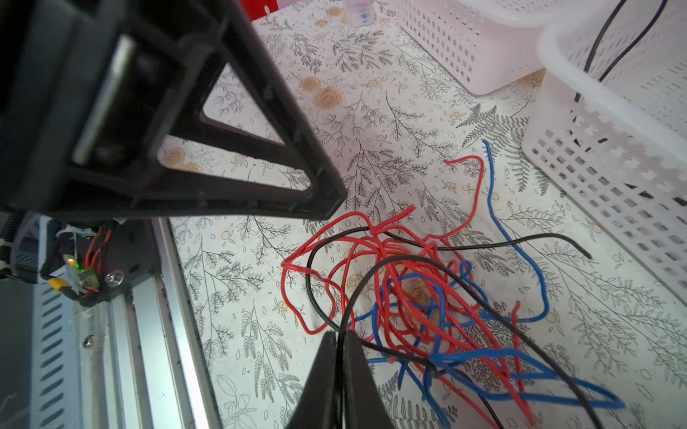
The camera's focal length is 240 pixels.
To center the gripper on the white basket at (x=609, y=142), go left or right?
right
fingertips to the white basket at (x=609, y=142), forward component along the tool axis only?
around 10.3 centimeters
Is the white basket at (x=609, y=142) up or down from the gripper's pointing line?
up
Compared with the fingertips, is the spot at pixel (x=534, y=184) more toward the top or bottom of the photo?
top
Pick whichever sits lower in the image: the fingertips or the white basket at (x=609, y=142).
the fingertips
